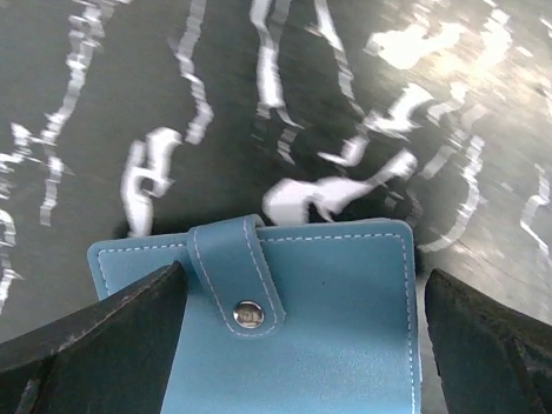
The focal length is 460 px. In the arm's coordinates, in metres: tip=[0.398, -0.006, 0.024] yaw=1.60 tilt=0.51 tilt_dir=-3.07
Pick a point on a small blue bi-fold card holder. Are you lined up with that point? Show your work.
Small blue bi-fold card holder: at (324, 355)
Going straight down, the gripper lands at: (303, 277)
Gap right in the image ~ 0.007 m
Gap up in the image ~ -0.024 m
Image right, in the arm's axes = (cos(yaw), sin(yaw)) = (cos(1.60), sin(1.60)) = (-0.029, 1.000)
Image up, in the arm's axes = (-sin(yaw), cos(yaw)) = (-1.000, -0.029)
Move = gap right * image right + gap up * image up = 0.007 * (-0.029, 1.000) + (-0.024) * (-1.000, -0.029) = (0.024, 0.008) m
Target = tip + move = (0.398, -0.006) + (0.024, 0.008) = (0.422, 0.002) m
Length of the move = sqrt(0.024**2 + 0.008**2) = 0.025 m
Lined up (within 0.02 m)? 0.025 >= 0.02, so no
